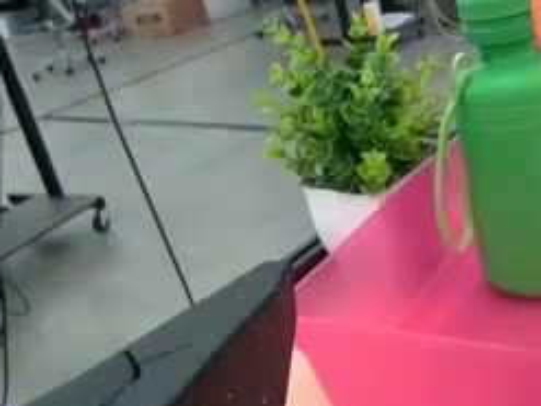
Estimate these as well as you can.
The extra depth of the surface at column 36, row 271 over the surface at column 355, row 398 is 2.45 m.
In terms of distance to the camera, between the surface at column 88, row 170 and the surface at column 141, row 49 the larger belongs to the surface at column 141, row 49.
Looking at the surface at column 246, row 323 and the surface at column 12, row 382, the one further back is the surface at column 12, row 382.
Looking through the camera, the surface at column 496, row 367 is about 0.28 m away.
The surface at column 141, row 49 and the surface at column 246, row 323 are 5.73 m apart.
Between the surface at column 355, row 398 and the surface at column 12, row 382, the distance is 1.99 m.
